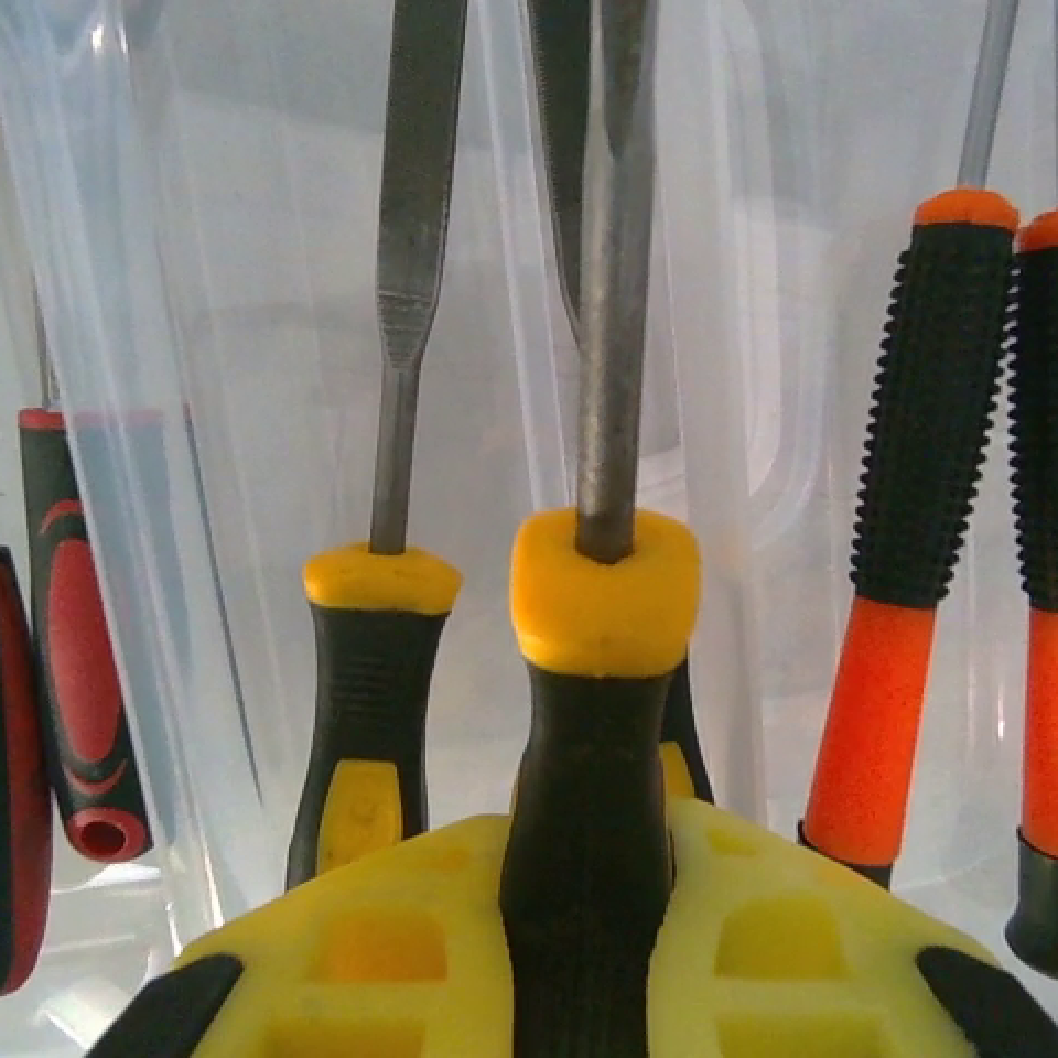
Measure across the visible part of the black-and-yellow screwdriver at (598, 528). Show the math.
Real span ~ 1.4 cm
Edge pixels: (526, 526), (689, 532)
Span in pixels = sqrt((689 - 526)**2 + (532 - 526)**2) = 163 px
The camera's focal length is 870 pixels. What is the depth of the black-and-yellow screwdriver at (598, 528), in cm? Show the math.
Depth = focal length * real span / span in pixels = 870 * 1.4 / 163 = 7.5 cm
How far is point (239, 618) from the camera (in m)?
0.20
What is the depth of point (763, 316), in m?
0.21
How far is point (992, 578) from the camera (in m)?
0.23
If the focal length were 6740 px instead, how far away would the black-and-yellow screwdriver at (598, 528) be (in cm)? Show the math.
Depth = focal length * real span / span in pixels = 6740 * 1.4 / 163 = 57.9 cm
